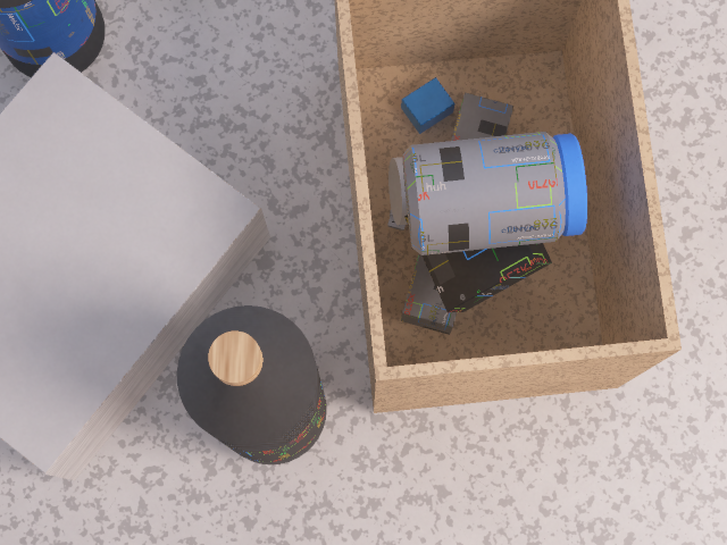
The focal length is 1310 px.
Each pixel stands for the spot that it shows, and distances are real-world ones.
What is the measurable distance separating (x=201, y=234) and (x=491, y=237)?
0.231 m

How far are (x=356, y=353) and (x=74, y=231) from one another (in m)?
0.245

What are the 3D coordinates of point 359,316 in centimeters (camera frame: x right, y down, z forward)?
(-0.3, 3.6, 107.3)

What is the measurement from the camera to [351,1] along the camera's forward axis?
972mm

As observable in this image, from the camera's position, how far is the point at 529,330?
106.7 cm

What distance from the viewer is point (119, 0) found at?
1.128 m

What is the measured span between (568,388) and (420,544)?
170 mm

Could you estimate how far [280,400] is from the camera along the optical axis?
2.625ft

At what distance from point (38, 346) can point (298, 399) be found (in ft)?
0.828

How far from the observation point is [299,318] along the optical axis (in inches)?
42.22

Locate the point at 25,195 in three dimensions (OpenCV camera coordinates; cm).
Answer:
(-25.4, -5.8, 99.1)

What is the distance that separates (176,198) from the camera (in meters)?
0.991

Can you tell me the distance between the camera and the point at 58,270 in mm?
980

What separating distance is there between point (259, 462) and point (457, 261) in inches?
9.10

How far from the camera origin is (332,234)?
3.565 ft

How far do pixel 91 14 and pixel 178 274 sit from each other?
243 mm

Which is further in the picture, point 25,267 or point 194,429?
point 194,429

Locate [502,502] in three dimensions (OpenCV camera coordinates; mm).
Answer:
(111, 184, 1042)

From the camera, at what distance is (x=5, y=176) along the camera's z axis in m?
0.995
